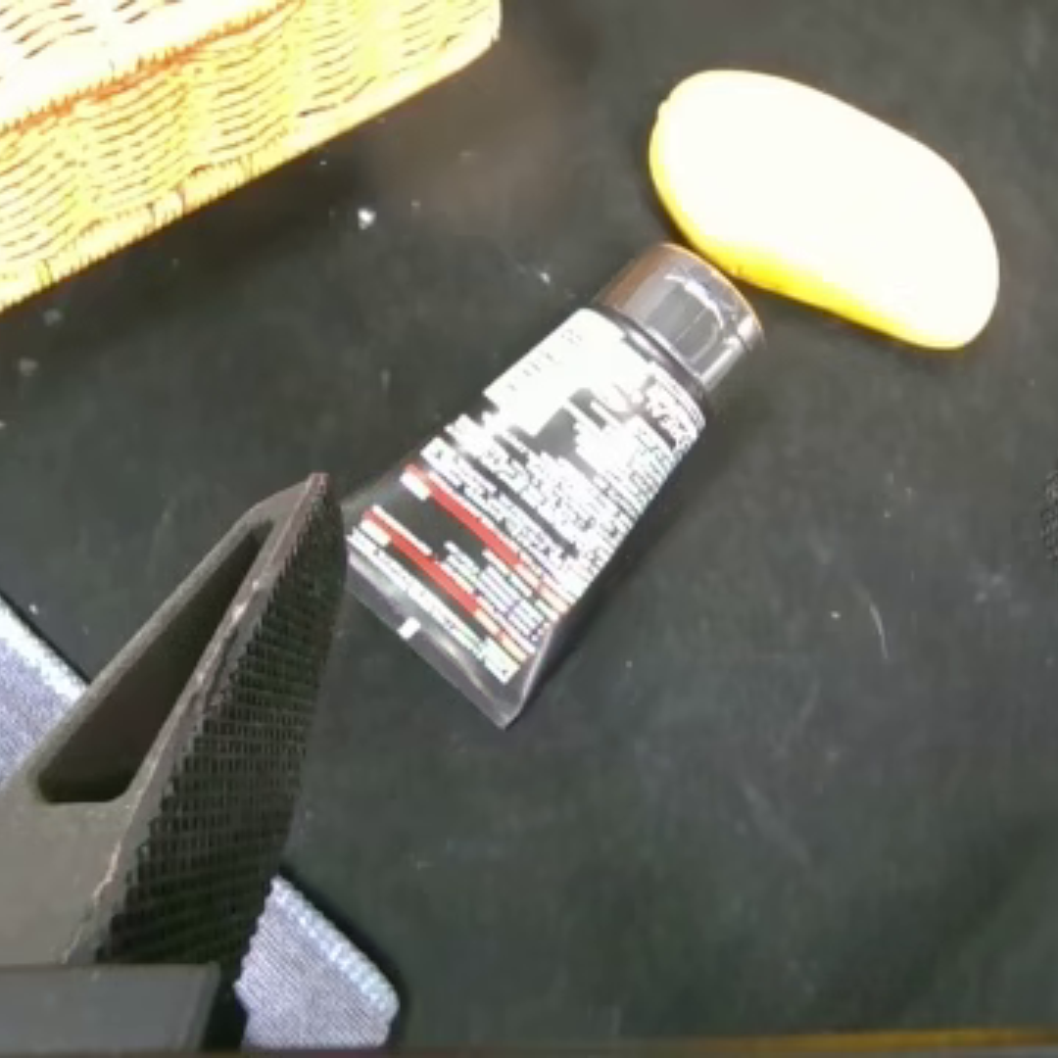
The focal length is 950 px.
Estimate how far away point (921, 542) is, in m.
0.301
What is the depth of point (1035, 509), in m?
0.314
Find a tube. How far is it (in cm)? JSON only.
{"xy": [495, 524], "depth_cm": 25.3}
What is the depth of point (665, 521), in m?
0.282
